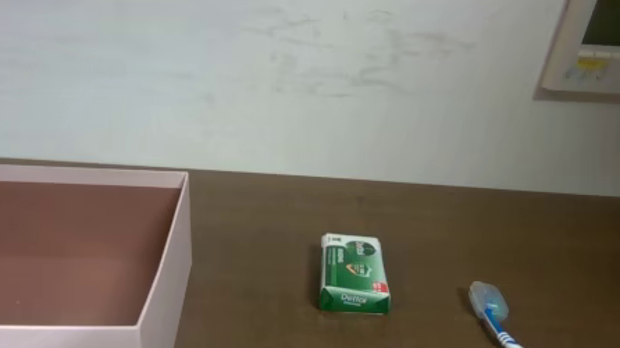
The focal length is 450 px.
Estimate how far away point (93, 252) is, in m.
0.42
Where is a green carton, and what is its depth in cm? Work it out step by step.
Position in the image: (355, 293)
Edges: (322, 273), (384, 274)
Apparent span = sqrt((384 - 322)^2 + (274 - 273)^2) = 62 px
Real span: about 5.3 cm
Distance from the camera = focal length * real span / apparent span = 450 * 5.3 / 62 = 38.5 cm
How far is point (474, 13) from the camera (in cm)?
53.2
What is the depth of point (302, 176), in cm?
63.0
